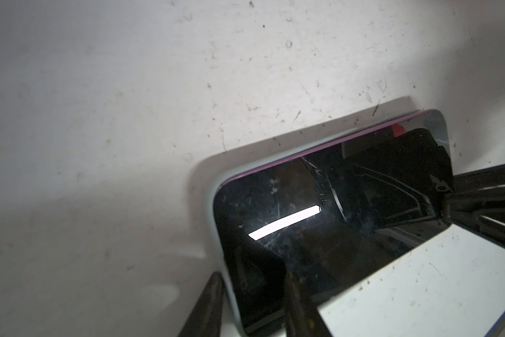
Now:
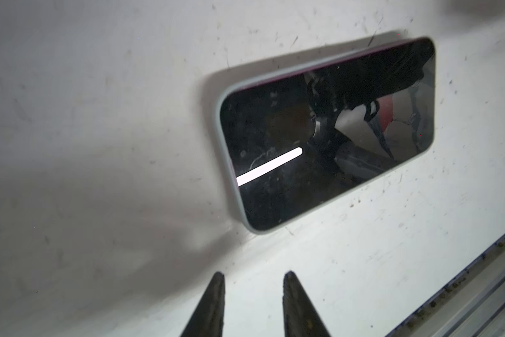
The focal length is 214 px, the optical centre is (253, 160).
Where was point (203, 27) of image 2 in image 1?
[196, 108]
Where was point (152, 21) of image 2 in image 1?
[137, 104]
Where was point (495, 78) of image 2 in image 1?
[495, 138]
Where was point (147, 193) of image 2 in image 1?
[120, 306]
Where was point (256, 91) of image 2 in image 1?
[256, 179]
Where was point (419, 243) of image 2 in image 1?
[432, 320]
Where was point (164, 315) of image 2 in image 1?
out of view
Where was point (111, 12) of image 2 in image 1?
[87, 97]
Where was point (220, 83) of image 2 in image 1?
[214, 170]
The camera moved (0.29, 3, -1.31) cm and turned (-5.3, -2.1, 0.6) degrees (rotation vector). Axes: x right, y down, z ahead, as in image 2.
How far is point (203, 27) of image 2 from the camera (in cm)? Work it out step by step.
Same point in image 1: (196, 108)
Lens distortion: small, but non-square pixels can throw off triangulation
Depth ≈ 9.9 cm
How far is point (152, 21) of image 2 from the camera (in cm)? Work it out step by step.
Same point in image 1: (137, 104)
Lens distortion: small, but non-square pixels can throw off triangulation
Depth ≈ 9.2 cm
